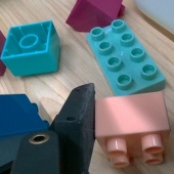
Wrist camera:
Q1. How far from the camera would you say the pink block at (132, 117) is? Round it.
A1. 8 centimeters.

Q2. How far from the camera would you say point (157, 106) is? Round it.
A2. 8 centimeters.

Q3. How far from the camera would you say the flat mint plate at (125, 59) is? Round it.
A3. 14 centimeters.

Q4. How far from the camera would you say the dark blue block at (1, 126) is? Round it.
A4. 11 centimeters.

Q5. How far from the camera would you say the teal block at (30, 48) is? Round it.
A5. 15 centimeters.

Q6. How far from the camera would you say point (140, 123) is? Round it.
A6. 8 centimeters.

